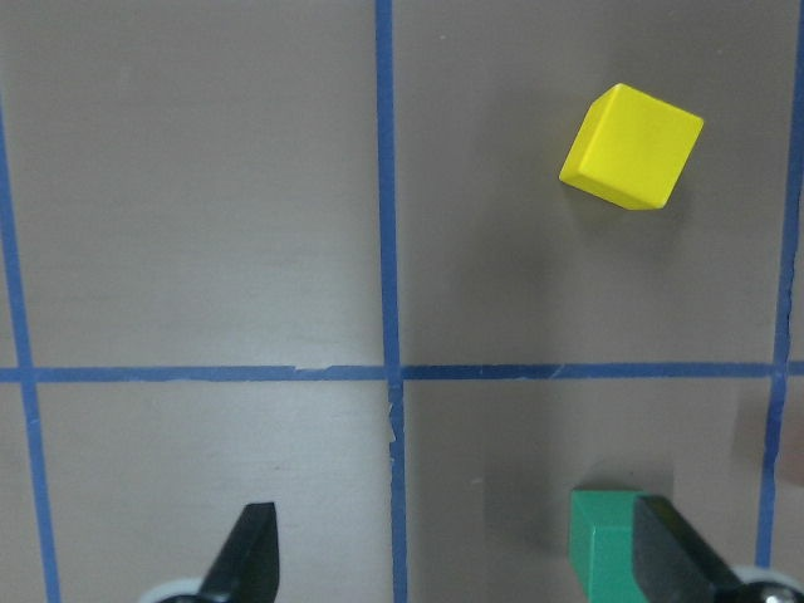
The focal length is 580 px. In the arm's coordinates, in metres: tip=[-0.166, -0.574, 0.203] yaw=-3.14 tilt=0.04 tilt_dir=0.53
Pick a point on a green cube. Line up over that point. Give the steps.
Green cube: pixel (601, 524)
Where the gripper would land: (435, 352)
Offset right in the picture ≈ 0.095 m
Offset up in the picture ≈ -0.093 m
Picture right, in the arm's axes = (cos(yaw), sin(yaw)) = (cos(-3.14), sin(-3.14)) = (-1.000, -0.002)
Picture up, in the arm's axes = (-sin(yaw), cos(yaw)) = (0.002, -1.000)
Move = offset right × picture right + offset up × picture up = 0.095 × (-1.000, -0.002) + (-0.093) × (0.002, -1.000) = (-0.095, 0.093) m
New position = tip + move = (-0.166, -0.574) + (-0.095, 0.093) = (-0.261, -0.481) m
Distance to move = √((-0.095)² + 0.093²) = 0.133 m
Already lined up (within 0.02 m)? 0.133 ≥ 0.02, so no
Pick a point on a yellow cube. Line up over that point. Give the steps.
Yellow cube: pixel (632, 147)
Where the gripper would land: (435, 352)
Offset right in the picture ≈ 0.099 m
Offset up in the picture ≈ 0.119 m
Picture right, in the arm's axes = (cos(yaw), sin(yaw)) = (cos(-3.14), sin(-3.14)) = (-1.000, -0.002)
Picture up, in the arm's axes = (-sin(yaw), cos(yaw)) = (0.002, -1.000)
Move = offset right × picture right + offset up × picture up = 0.099 × (-1.000, -0.002) + 0.119 × (0.002, -1.000) = (-0.099, -0.119) m
New position = tip + move = (-0.166, -0.574) + (-0.099, -0.119) = (-0.265, -0.693) m
Distance to move = √((-0.099)² + (-0.119)²) = 0.155 m
Already lined up (within 0.02 m)? 0.155 ≥ 0.02, so no
